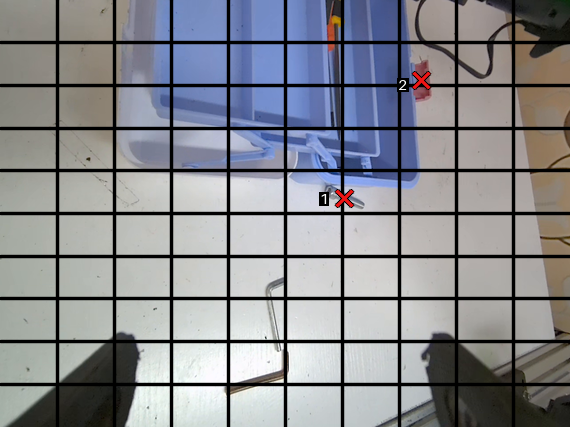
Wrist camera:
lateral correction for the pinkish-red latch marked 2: 0.18 metres right
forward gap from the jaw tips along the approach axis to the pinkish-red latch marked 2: 0.33 metres
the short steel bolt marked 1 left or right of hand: Right
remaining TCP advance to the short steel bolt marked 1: 0.27 metres
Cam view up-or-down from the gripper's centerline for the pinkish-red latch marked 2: Up
